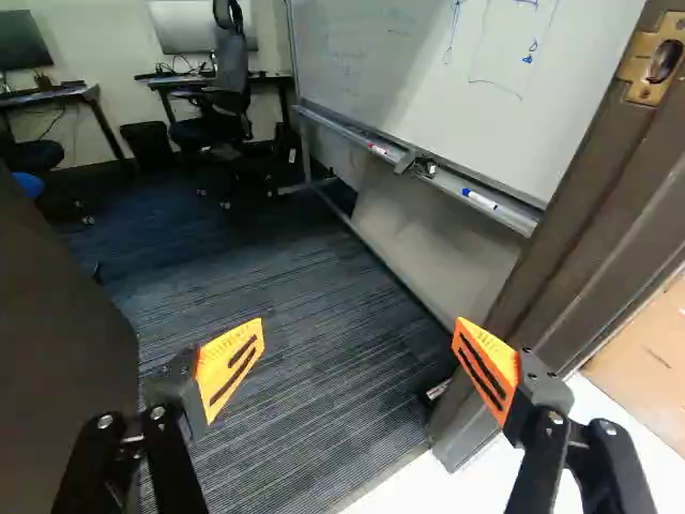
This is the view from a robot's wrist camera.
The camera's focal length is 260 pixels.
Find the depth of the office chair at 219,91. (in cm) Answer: 149.9 cm
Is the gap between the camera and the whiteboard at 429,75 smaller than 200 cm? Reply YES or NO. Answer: YES
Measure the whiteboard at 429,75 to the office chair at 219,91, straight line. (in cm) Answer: 133.7 cm
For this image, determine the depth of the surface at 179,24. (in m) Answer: 2.054 m
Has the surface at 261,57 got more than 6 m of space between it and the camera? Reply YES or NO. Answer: NO
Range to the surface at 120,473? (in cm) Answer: 9.6 cm
